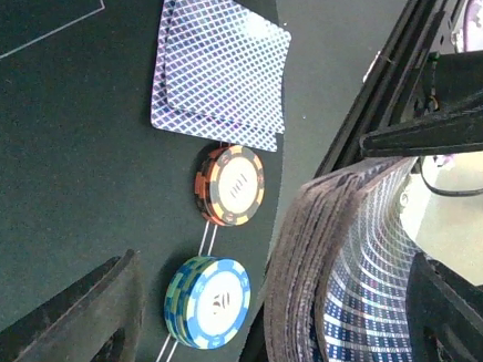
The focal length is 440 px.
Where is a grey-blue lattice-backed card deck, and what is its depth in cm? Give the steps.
Position in the image: (225, 53)
Opposite edges: (217, 117), (242, 6)
Size in the image = sqrt((242 - 217)^2 + (117 - 6)^2) = 114 px
Physical size: about 6.0 cm
Depth = focal length * physical size / size in the image = 440 * 6.0 / 114 = 23.2 cm
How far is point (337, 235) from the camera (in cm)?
7.8
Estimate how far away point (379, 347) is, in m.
0.093
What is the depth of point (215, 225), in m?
0.220
